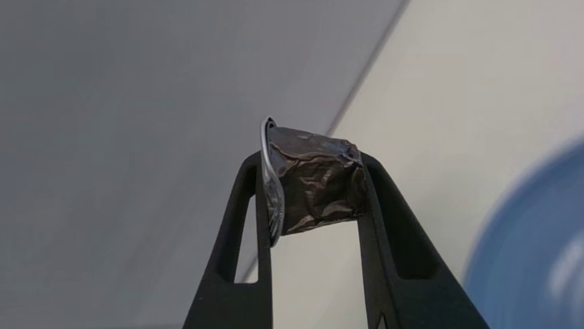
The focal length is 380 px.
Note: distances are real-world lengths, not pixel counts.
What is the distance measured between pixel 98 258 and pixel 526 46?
0.273 meters

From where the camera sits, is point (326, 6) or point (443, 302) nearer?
point (443, 302)

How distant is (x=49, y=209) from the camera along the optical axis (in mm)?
180

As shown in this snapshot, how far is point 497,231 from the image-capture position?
179mm

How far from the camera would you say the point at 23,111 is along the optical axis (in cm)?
16.0

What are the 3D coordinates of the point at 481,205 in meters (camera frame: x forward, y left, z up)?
(0.209, -0.104, -0.023)

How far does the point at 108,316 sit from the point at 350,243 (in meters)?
0.152

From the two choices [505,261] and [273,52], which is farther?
[273,52]

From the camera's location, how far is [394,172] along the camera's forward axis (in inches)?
9.40

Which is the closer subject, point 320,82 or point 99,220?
point 99,220

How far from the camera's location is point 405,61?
0.261 metres

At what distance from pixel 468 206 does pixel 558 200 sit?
4.2cm

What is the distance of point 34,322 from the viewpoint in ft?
0.633

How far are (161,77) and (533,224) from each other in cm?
19.7

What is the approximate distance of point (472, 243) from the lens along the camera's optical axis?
20.4 cm

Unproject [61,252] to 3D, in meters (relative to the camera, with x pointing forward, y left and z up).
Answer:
(0.189, 0.119, -0.045)

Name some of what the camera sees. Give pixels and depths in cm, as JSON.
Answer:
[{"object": "crumpled dark-brown coffee capsule", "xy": [314, 184], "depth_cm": 9.9}]

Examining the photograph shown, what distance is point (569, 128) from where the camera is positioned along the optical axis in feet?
0.660
